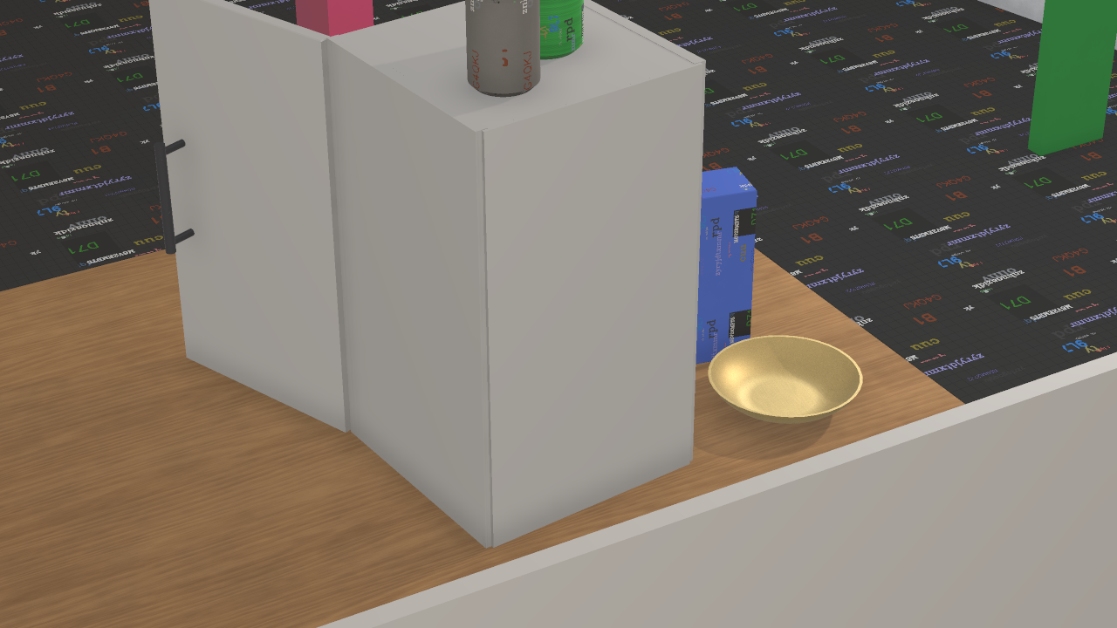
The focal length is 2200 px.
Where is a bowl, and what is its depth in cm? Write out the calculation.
Location: (784, 378)
Edge pixels: (709, 379), (861, 379)
Span in the image = 861 - 709 = 152 px
Real span ~ 15.7 cm
Depth = focal length * real span / span in the image = 2200 * 15.7 / 152 = 227.2 cm
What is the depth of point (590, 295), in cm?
199.9
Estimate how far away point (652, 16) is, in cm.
523.3
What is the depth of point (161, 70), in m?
2.18
